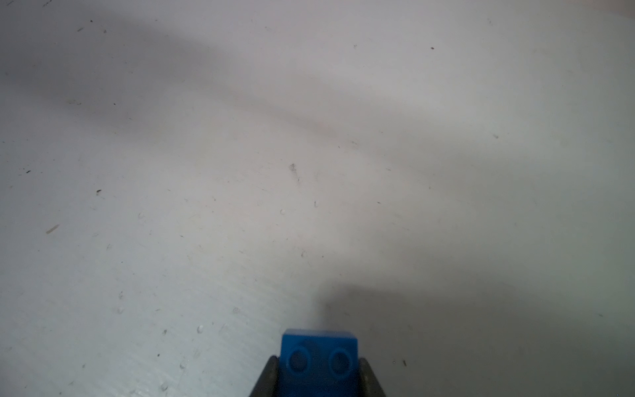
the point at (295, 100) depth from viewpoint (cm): 18.8
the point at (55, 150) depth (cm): 16.5
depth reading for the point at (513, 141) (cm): 18.4
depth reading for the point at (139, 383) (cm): 12.3
